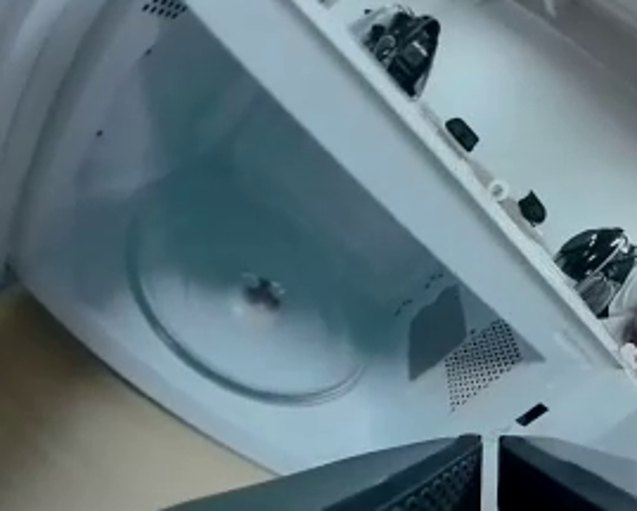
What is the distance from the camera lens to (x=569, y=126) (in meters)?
2.400

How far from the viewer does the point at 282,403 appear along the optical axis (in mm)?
282

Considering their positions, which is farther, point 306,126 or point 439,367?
point 439,367

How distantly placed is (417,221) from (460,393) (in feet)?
0.478

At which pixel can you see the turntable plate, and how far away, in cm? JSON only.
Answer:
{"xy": [247, 318], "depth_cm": 33.2}

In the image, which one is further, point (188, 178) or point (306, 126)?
point (188, 178)

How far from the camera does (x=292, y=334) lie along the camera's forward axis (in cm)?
34.8

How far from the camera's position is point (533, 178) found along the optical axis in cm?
257.3

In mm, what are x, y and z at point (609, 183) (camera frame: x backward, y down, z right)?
(-2100, -613, 2179)

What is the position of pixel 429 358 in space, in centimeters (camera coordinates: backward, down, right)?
(-29.7, 9.1, 9.1)

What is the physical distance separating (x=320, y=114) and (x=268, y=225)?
283mm

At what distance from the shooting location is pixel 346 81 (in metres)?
0.139

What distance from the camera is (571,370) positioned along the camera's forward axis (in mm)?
167

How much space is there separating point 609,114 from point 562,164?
0.624 meters

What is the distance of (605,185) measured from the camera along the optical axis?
6.973ft

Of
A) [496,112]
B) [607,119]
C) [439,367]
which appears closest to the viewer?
[439,367]

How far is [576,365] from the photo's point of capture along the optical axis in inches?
6.51

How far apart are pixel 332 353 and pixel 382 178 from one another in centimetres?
24.3
